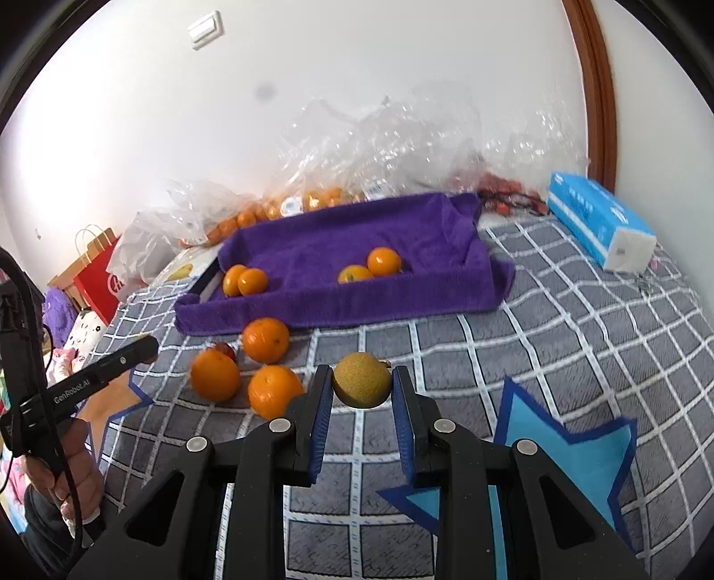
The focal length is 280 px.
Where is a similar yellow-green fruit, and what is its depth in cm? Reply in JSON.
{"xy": [363, 387], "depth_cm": 10.6}
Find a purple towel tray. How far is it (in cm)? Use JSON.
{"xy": [312, 312], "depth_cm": 23.7}
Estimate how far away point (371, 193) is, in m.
0.417
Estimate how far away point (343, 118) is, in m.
0.393
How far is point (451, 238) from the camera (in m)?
0.278
